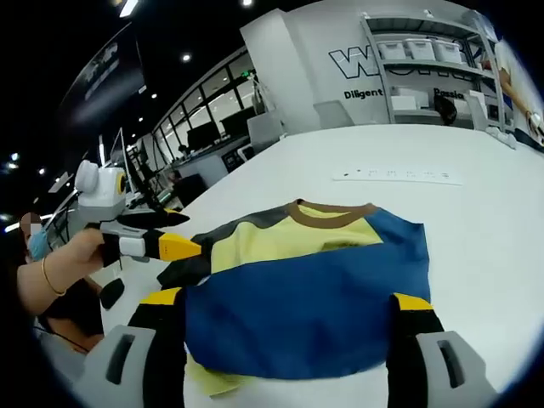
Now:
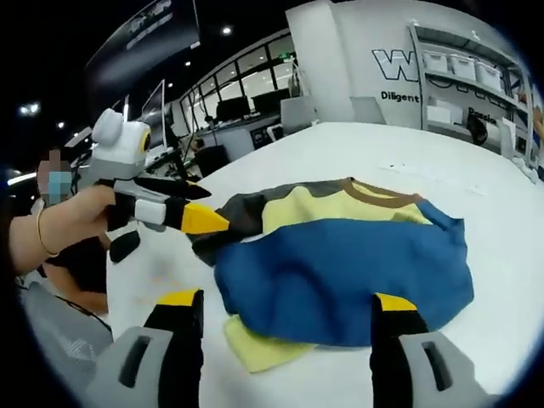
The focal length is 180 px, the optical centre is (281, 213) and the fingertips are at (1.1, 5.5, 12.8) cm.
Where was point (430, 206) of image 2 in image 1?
[384, 216]
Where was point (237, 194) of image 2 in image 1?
[196, 234]
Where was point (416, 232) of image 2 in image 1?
[352, 260]
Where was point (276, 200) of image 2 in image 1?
[222, 240]
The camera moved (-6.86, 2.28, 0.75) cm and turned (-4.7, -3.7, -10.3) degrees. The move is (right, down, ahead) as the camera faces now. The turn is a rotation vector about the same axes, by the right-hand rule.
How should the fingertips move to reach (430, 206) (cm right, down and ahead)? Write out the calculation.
Match in image 1: (384, 216)
Lens distortion: too large to triangulate
Estimated depth ≈ 20.3 cm
Right of the camera ≈ 22.5 cm
Down from the camera ≈ -0.9 cm
Offset = (right, down, depth) − fingertips = (22.5, -0.9, 20.3) − (1.1, 5.5, 12.8) = (21.4, -6.4, 7.5) cm
Would the fingertips close on that exact spot? no
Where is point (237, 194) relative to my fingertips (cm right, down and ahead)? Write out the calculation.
Match in image 1: (196, 234)
Lens distortion: too large to triangulate
Estimated depth ≈ 34.7 cm
Right of the camera ≈ -8.8 cm
Down from the camera ≈ -3.7 cm
Offset = (right, down, depth) − fingertips = (-8.8, -3.7, 34.7) − (1.1, 5.5, 12.8) = (-9.9, -9.2, 21.9) cm
Would the fingertips close on that exact spot? no
